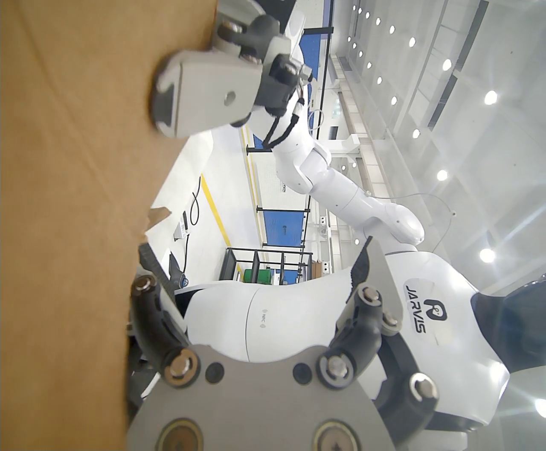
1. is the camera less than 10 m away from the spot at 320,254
yes
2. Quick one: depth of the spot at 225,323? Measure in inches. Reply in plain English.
The distance between the lens and the spot at 225,323 is 18.0 in.
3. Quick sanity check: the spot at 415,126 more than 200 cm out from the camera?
yes
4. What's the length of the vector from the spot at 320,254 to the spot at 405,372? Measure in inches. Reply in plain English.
The real-world distance between the spot at 320,254 and the spot at 405,372 is approximately 208.7 in.
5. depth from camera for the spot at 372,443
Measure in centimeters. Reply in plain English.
The spot at 372,443 lies at roughly 4.4 cm from the camera.
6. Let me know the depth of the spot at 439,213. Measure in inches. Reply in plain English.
Along the camera's viewing axis, the spot at 439,213 is 139.9 in out.
